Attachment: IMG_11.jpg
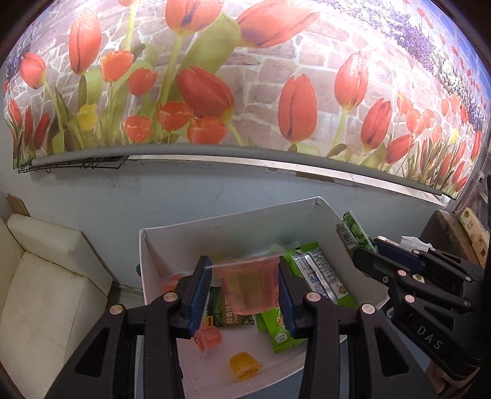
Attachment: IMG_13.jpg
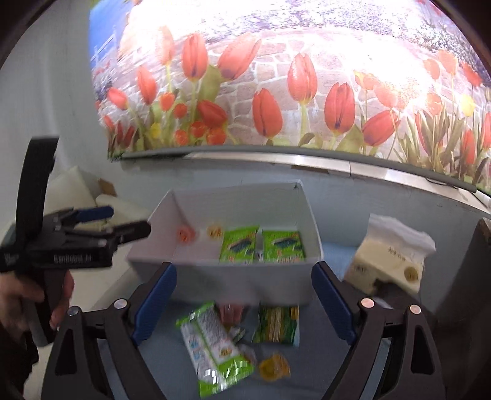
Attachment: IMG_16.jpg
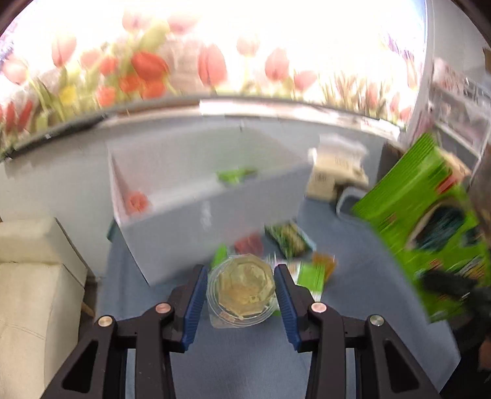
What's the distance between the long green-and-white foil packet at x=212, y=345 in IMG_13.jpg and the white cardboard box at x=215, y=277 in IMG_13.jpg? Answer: About 3.8 inches
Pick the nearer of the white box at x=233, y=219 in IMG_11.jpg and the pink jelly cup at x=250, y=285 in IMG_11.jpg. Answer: The pink jelly cup
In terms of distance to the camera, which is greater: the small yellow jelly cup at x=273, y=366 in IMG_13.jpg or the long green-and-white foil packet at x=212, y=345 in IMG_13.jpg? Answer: The long green-and-white foil packet
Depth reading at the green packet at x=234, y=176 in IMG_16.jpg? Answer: About 16.7 inches
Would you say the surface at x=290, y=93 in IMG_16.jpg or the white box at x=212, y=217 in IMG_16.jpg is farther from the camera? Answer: The surface at x=290, y=93 in IMG_16.jpg
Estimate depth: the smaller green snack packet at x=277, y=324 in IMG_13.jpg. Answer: About 9.4 inches
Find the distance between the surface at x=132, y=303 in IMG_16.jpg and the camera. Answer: About 8.2 inches
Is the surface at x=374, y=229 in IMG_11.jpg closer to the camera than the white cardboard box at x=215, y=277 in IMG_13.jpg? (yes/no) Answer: No
